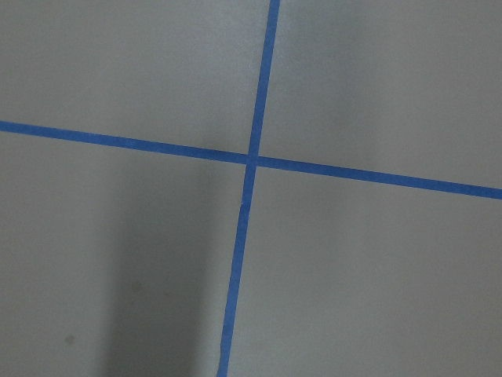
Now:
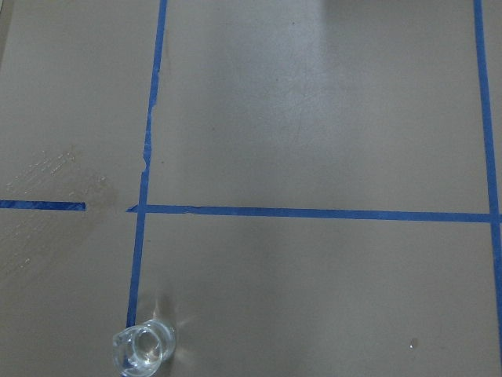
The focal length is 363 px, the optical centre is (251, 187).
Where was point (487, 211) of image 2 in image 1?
[246, 152]
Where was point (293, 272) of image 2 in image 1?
[19, 197]
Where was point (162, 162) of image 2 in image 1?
out of view
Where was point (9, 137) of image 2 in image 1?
out of view
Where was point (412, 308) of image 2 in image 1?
[144, 249]
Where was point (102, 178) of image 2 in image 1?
out of view
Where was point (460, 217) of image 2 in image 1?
[215, 155]
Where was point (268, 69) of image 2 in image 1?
out of view
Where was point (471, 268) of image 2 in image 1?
[216, 212]
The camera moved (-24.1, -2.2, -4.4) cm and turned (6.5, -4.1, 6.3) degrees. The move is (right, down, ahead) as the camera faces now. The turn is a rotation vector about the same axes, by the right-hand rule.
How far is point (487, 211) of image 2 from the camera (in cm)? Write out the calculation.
In image 1: (246, 152)
Lens distortion: small
Without the rotation = (246, 152) rotated by (-6.5, 4.1, -6.3) degrees = (270, 193)
Parallax in x = 270 - 487 = -217 px
Pixels from centre = 270 - 251 = 19 px
Depth = (focal length × move right - pixels from centre × move ahead) / parallax = (363 × (-24.1) - 19 × (-4.4)) / (-217) = (-8748.3 - (-83.6)) / (-217) = -8664.7 / (-217) = 39.9 cm
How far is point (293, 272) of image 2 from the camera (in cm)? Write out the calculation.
In image 1: (19, 197)
Lens distortion: small
Without the rotation = (19, 197) rotated by (-6.5, 4.1, -6.3) degrees = (56, 261)
Parallax in x = 56 - 293 = -237 px
Pixels from centre = 56 - 251 = -195 px
Depth = (focal length × move right - pixels from centre × move ahead) / parallax = (363 × (-24.1) - (-195) × (-4.4)) / (-237) = (-8748.3 - 858) / (-237) = -9606.3 / (-237) = 40.5 cm
